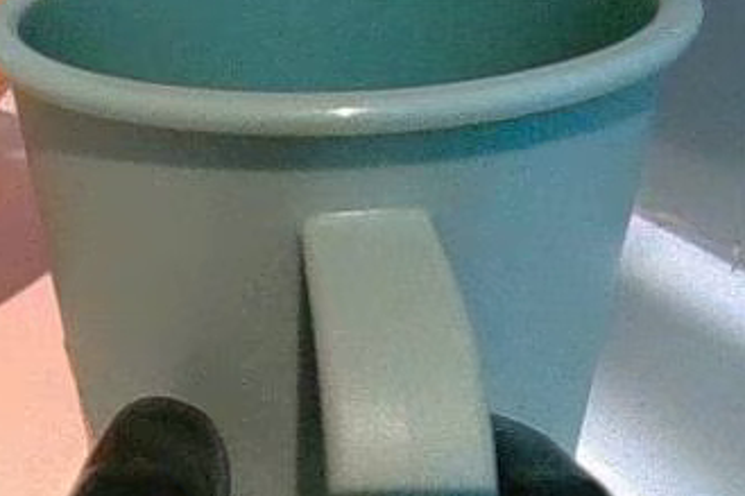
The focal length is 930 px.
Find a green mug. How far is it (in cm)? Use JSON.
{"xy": [336, 157], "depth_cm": 8.3}
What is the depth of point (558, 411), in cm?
12.8
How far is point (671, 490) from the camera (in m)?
0.148
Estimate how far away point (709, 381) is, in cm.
14.6
